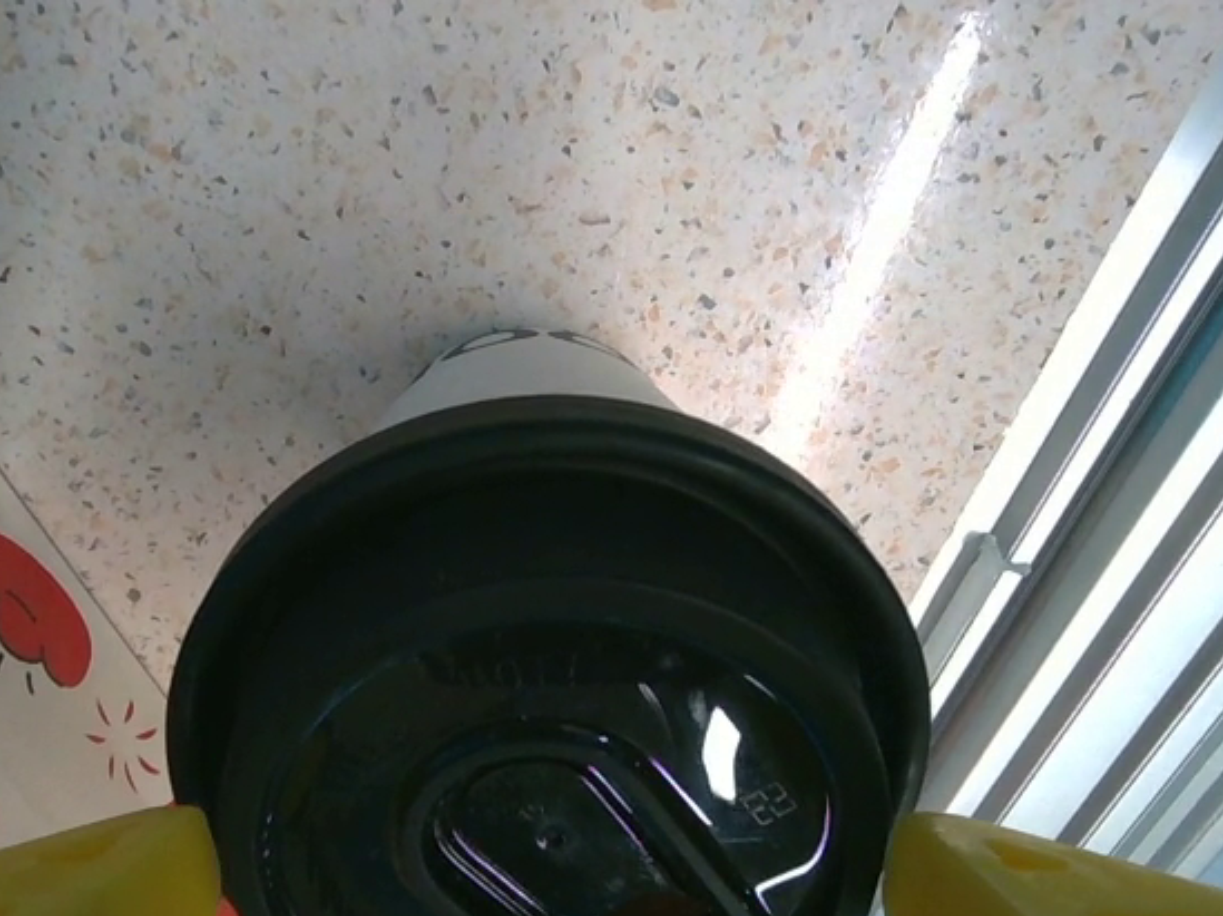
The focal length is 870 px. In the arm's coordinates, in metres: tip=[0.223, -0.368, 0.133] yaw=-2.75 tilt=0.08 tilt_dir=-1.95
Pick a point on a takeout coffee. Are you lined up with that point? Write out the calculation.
Takeout coffee: pixel (549, 805)
Spot straight below the gripper: (548, 845)
Error right in the image ≈ 0.000 m
Error up in the image ≈ 0.005 m
Image right, in the arm's axes = (cos(yaw), sin(yaw)) = (cos(-2.75), sin(-2.75)) = (-0.924, -0.382)
Image up, in the arm's axes = (-sin(yaw), cos(yaw)) = (0.382, -0.924)
Move = error right × image right + error up × image up = 0.000 × (-0.924, -0.382) + 0.005 × (0.382, -0.924) = (0.002, -0.005) m
Goal = tip + move = (0.223, -0.368) + (0.002, -0.005) = (0.225, -0.373) m
Length of the move = √(0.002² + (-0.005)²) = 0.005 m
Lined up (within 0.02 m)? 0.005 < 0.02, so yes
